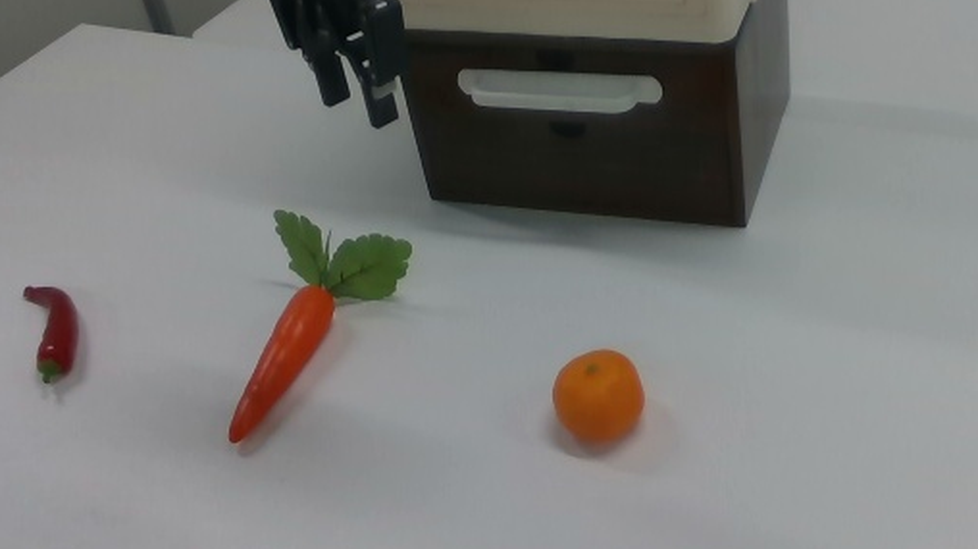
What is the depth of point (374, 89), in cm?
84.4
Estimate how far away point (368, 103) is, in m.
0.852
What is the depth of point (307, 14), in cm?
84.8
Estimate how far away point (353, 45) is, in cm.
83.1
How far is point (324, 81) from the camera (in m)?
0.896
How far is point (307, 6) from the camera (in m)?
0.844
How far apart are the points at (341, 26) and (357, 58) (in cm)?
2.5
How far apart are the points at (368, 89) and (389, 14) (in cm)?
7.0
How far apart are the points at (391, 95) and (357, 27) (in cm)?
5.5
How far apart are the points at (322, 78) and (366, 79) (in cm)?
7.4
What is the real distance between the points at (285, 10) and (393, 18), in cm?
12.1
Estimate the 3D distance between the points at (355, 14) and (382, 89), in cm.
5.9
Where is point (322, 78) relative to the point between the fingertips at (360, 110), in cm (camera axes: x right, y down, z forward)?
-3.0, -2.5, 0.3
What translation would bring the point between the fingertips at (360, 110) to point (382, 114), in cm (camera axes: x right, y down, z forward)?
2.3, 0.4, -3.8
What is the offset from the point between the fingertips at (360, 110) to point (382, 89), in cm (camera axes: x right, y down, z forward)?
2.3, -1.4, -3.8
